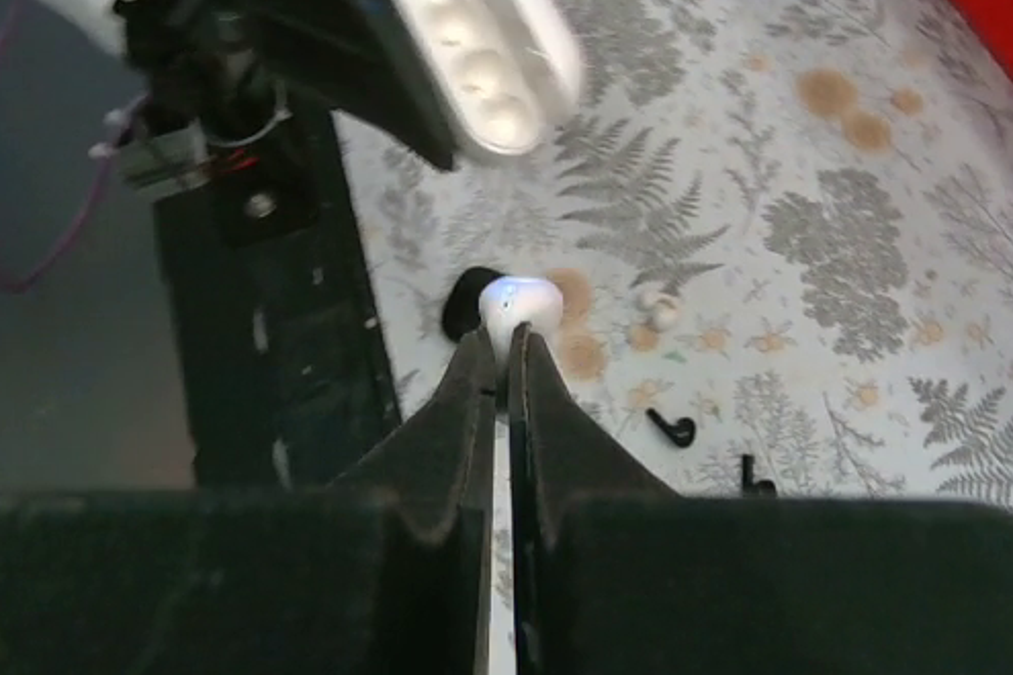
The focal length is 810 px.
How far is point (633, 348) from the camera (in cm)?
49.7
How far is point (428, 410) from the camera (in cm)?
10.0
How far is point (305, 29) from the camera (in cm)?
24.1
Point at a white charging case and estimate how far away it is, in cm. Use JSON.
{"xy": [498, 46], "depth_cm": 22.6}
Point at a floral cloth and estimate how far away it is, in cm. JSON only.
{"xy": [803, 154], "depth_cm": 53.9}
